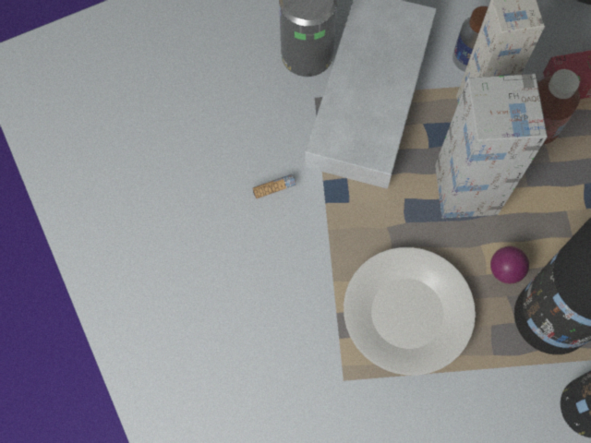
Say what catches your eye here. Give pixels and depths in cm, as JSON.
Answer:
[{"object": "ball", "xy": [510, 265], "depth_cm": 92.5}]

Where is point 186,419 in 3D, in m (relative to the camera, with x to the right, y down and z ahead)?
(-0.118, 0.214, 0.910)

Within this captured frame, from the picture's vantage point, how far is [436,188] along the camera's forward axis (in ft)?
3.286

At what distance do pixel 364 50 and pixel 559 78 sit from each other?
232 millimetres

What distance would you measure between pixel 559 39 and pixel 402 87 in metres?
0.233

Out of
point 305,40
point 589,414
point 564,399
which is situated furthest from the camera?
point 305,40

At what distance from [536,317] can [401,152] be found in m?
0.264

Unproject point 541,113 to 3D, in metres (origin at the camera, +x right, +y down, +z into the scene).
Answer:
(0.234, -0.103, 0.801)

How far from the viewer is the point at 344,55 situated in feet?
3.333

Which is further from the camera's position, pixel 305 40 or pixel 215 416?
pixel 305 40

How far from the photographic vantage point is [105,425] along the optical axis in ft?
5.800

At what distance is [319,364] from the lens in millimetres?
930

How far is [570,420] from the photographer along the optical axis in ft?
2.912

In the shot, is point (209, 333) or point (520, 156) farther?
point (209, 333)

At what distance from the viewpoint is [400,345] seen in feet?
3.059

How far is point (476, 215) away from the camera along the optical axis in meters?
0.986

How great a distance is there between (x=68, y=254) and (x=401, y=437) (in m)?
0.429

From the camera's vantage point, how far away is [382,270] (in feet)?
3.131
